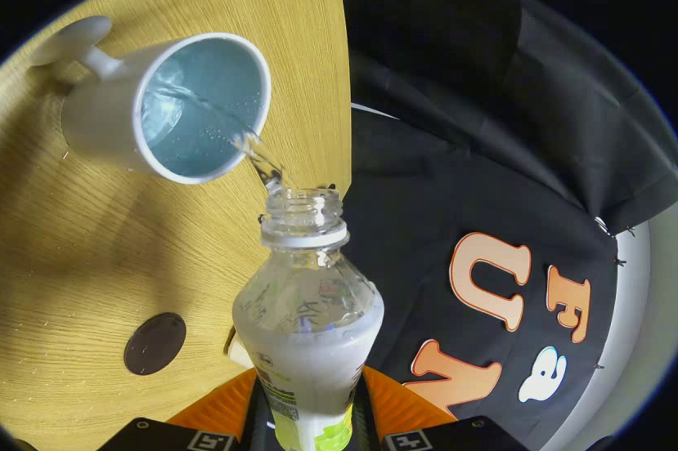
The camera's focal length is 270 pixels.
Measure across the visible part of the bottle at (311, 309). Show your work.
Real size ≈ 5.4 cm
Edge pixels: (234, 300), (383, 318)
Size in the image = sqrt((383 - 234)^2 + (318 - 300)^2) = 150 px
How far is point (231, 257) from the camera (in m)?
0.375
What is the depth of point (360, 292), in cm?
9.2
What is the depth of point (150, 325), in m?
0.242
